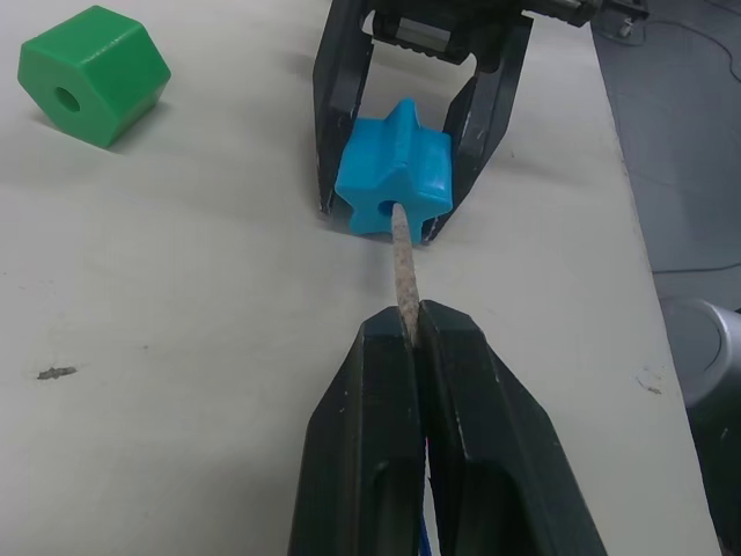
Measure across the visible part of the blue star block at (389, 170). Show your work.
Real size ≈ 3.3 cm
Endpoints: (338, 170), (452, 170)
Apparent size = 452 − 338 = 114 px
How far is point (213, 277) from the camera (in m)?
0.130
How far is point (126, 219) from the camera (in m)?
0.135
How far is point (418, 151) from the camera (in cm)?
13.0
